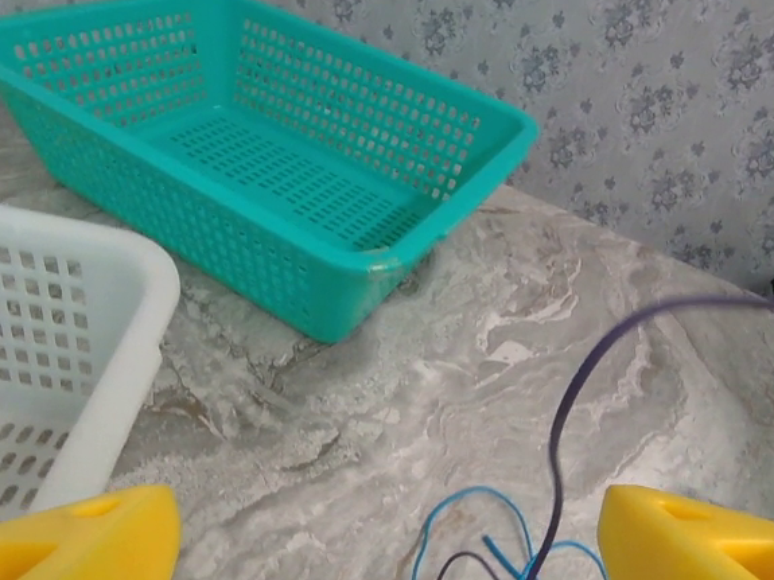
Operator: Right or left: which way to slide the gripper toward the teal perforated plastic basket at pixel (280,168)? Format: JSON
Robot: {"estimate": "left"}
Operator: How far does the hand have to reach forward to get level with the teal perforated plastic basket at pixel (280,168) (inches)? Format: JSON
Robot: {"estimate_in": 16.7}
